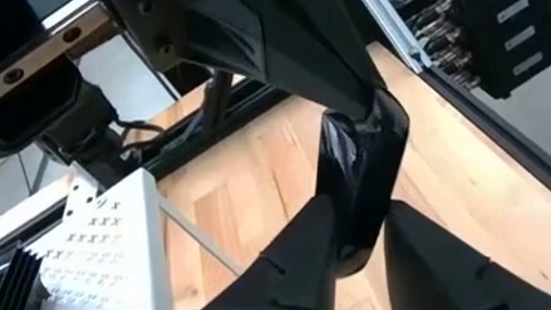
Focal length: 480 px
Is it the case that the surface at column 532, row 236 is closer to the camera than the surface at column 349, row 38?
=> no
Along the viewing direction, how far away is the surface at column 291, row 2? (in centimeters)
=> 14.3
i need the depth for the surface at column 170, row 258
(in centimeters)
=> 50.5
